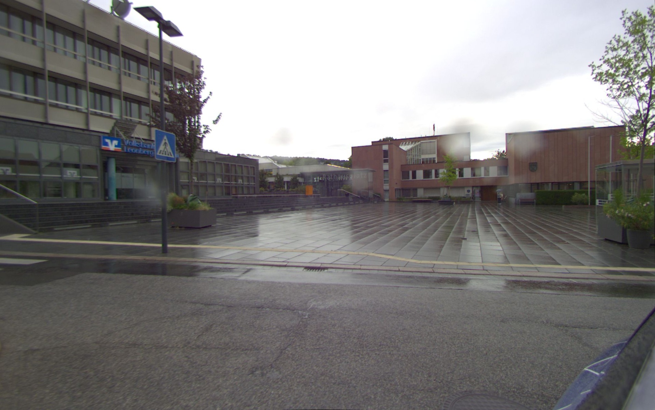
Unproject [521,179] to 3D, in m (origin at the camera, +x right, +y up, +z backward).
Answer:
(27.66, 2.89, -47.27)

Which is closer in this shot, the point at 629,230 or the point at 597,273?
the point at 597,273

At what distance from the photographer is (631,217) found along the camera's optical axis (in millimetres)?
9995

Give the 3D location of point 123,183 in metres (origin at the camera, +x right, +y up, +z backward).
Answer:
(-13.76, 1.18, -23.36)

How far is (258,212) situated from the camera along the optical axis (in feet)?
76.7

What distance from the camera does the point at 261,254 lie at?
8830mm

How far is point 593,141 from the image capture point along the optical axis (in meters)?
43.9

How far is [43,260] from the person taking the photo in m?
7.99

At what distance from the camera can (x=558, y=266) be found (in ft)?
25.5

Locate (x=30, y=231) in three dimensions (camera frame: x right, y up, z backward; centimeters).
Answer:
(-981, -96, -1137)

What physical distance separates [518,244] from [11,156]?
74.6ft

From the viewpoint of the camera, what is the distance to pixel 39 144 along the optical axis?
1788 cm

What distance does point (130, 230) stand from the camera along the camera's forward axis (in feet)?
42.9

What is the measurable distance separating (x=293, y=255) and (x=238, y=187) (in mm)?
25888

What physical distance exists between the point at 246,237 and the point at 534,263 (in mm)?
8301

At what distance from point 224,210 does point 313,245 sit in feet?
40.6

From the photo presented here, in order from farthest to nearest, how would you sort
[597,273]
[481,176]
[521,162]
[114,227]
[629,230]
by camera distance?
[481,176] → [521,162] → [114,227] → [629,230] → [597,273]

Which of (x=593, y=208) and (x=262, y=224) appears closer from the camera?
(x=262, y=224)

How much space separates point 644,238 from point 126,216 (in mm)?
19310

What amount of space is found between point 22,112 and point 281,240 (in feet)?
66.9

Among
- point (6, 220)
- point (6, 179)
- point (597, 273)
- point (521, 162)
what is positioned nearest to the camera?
point (597, 273)

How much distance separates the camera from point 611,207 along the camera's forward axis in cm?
1180

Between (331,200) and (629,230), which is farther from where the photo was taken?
(331,200)
